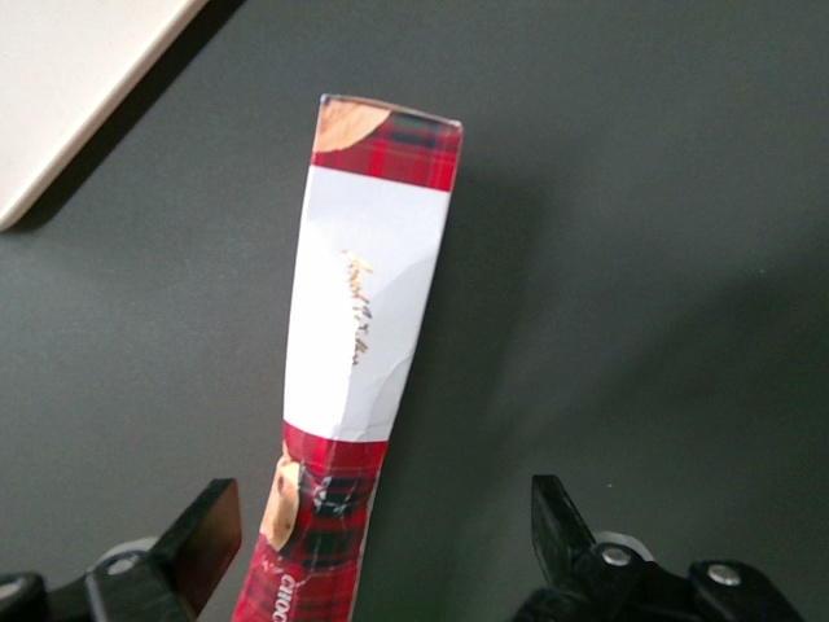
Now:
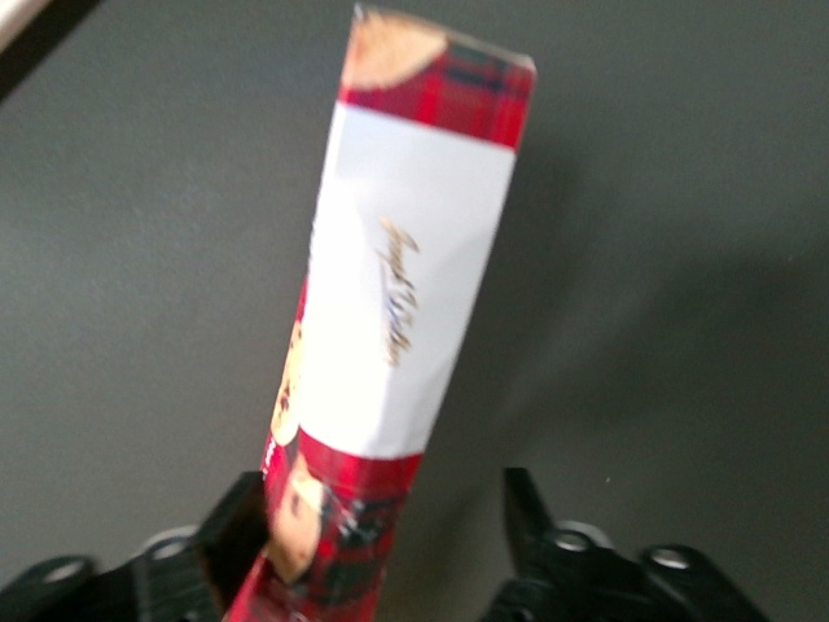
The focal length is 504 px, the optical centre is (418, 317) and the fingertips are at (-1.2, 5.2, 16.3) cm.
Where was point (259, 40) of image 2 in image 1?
[281, 117]
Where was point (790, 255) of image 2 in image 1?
[762, 268]
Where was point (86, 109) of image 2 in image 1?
[147, 182]
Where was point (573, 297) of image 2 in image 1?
[559, 317]
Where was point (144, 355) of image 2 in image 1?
[194, 382]
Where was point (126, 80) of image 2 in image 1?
[177, 157]
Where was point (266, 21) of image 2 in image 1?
[286, 101]
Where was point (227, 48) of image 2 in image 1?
[256, 125]
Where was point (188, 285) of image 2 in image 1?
[229, 321]
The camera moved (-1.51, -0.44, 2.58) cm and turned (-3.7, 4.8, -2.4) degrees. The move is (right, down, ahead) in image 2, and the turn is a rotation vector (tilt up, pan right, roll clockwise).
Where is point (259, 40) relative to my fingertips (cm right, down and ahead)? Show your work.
Same point in image 1: (281, 117)
Lens distortion: small
With the camera's turn undone = (281, 117) rotated by (3.7, -4.8, 2.4) degrees = (239, 65)
Shift in y = 65 - 40 = 25 px
Pixels from centre = 65 - 317 = -252 px
Depth = (focal length * move down - pixels from centre * move ahead) / shift = (504 * (-0.44) - (-252) * 2.58) / 25 = (-221.76 - (-650.16)) / 25 = 428.4 / 25 = 17.1 cm
Right of the camera = (x - centre x) * depth / focal length = (259 - 418) * 17.1 / 504 = -5.4 cm
Down from the camera = (y - centre y) * depth / focal length = (40 - 317) * 17.1 / 504 = -9.4 cm
Offset = (right, down, depth) - fingertips = (-5.4, -9.4, 17.1) - (-1.2, 5.2, 16.3) = (-4.2, -14.6, 0.8) cm
If I closed now, would that point be between the fingertips? no
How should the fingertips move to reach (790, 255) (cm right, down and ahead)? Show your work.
Same point in image 1: (762, 268)
Lens distortion: small
With the camera's turn undone = (762, 268) rotated by (3.7, -4.8, 2.4) degrees = (708, 251)
Shift in x = 708 - 790 = -82 px
Pixels from centre = 708 - 418 = 290 px
Depth = (focal length * move right - pixels from centre * move ahead) / shift = (504 * (-1.51) - 290 * 2.58) / (-82) = (-761.04 - 748.2) / (-82) = -1509.24 / (-82) = 18.4 cm
Right of the camera = (x - centre x) * depth / focal length = (790 - 418) * 18.4 / 504 = 13.6 cm
Down from the camera = (y - centre y) * depth / focal length = (255 - 317) * 18.4 / 504 = -2.3 cm
Offset = (right, down, depth) - fingertips = (13.6, -2.3, 18.4) - (-1.2, 5.2, 16.3) = (14.8, -7.5, 2.1) cm
If I closed now, would that point be between the fingertips? no
